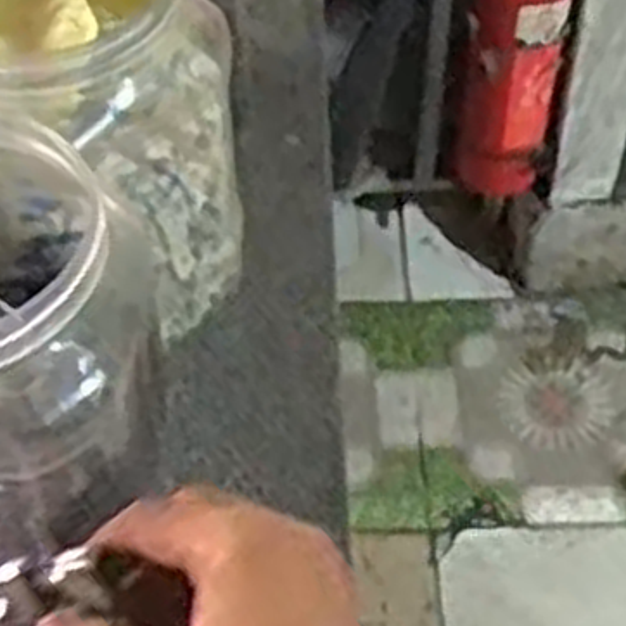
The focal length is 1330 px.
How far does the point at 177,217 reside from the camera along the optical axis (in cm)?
69.5

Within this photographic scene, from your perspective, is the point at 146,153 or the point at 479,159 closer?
the point at 146,153

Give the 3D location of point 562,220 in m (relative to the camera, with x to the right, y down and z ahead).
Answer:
(0.381, -0.143, 2.068)

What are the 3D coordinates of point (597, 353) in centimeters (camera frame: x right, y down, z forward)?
(44.1, 6.1, 212.7)

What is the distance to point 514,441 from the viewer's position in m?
2.02

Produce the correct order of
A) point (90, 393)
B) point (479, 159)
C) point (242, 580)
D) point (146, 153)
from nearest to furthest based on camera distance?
point (242, 580) → point (90, 393) → point (146, 153) → point (479, 159)

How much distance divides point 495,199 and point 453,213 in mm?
104

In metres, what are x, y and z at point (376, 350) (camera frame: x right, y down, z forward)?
(0.097, 0.056, 2.096)

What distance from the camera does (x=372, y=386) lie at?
2.08 metres

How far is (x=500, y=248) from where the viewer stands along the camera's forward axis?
2.18 m

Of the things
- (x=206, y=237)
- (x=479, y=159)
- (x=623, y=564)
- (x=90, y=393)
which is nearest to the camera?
(x=90, y=393)

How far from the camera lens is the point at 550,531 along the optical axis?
1.91m

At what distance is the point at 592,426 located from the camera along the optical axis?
2.05m

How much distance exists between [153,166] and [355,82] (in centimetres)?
135.2

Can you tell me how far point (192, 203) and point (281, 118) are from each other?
26.3cm

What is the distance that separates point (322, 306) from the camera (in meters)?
0.84

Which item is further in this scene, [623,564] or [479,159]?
[479,159]

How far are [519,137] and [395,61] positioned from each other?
0.703 ft

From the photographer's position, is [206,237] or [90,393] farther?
[206,237]

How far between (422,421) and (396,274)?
0.29 meters

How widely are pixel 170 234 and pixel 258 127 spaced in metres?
0.24

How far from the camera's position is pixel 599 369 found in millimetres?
2110

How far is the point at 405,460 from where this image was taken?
200.1 cm
